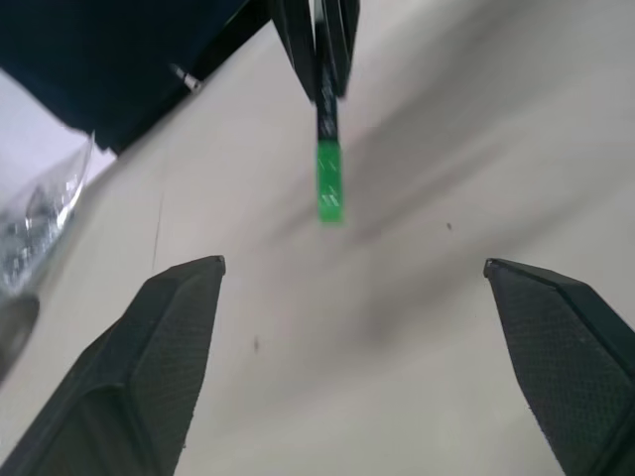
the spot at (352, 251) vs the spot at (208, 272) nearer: the spot at (208, 272)
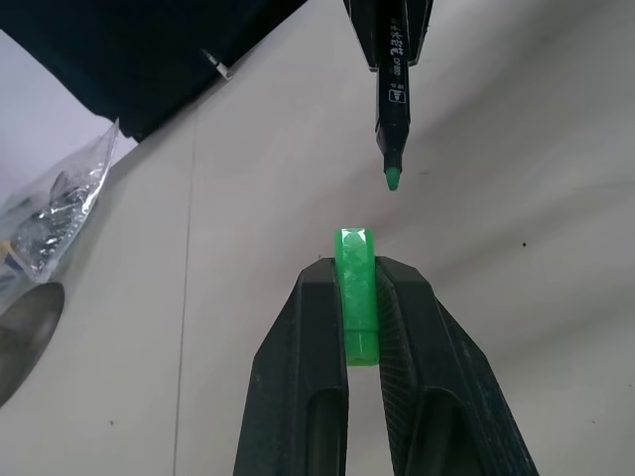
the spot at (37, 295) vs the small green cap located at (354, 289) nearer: the small green cap located at (354, 289)
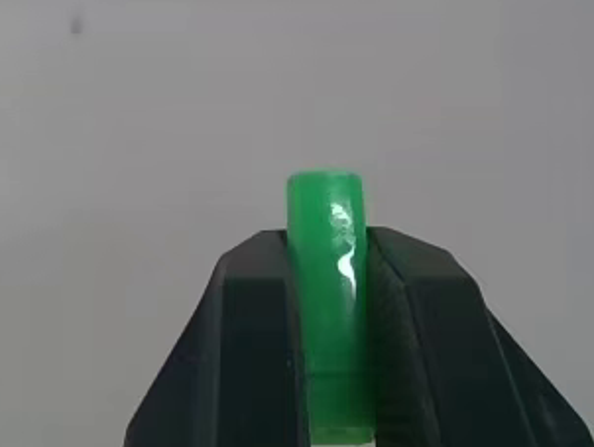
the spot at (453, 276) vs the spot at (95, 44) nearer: the spot at (453, 276)
